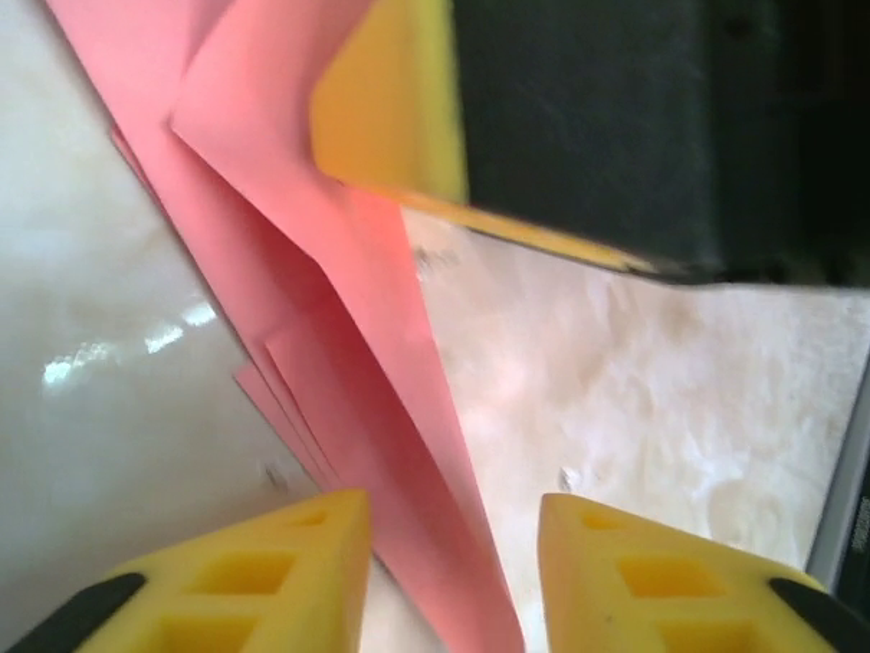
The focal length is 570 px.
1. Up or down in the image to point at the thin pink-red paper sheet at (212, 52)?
up
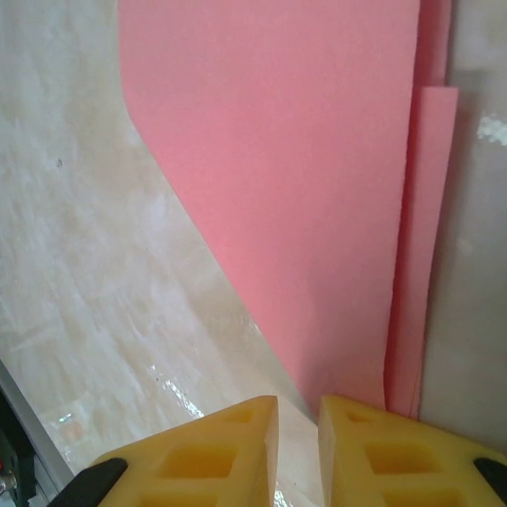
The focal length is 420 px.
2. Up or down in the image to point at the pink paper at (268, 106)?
up
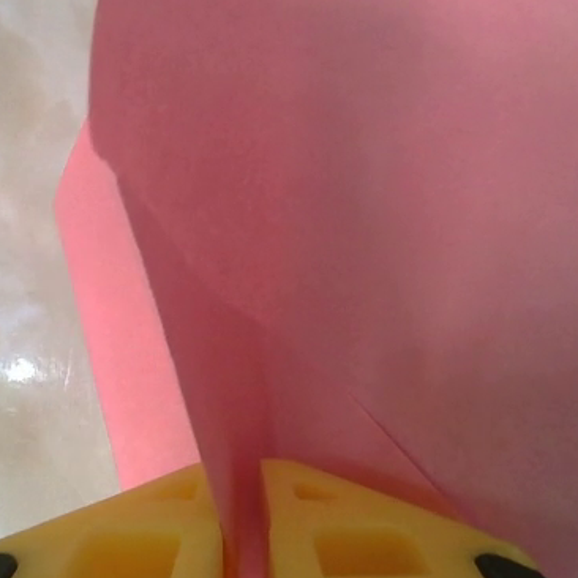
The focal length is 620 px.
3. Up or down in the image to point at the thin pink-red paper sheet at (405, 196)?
up
